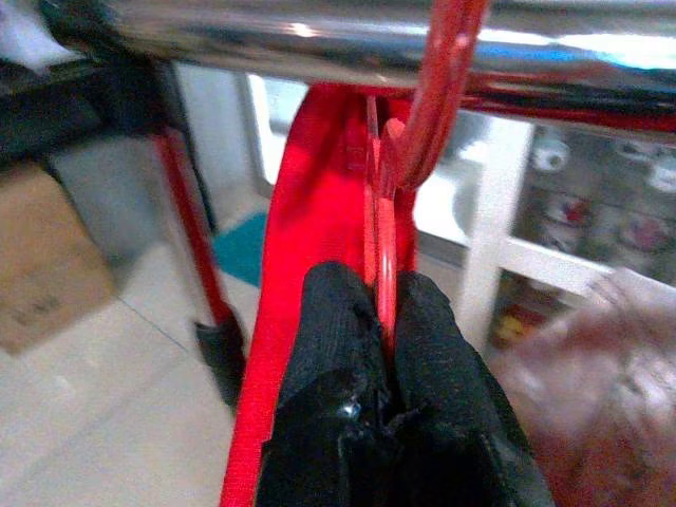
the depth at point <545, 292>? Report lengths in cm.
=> 76.7 cm from the camera.
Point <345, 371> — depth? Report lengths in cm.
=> I'd estimate 6.0 cm.
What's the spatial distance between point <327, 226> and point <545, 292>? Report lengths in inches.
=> 29.0 in
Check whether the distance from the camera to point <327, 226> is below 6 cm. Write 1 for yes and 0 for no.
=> 0
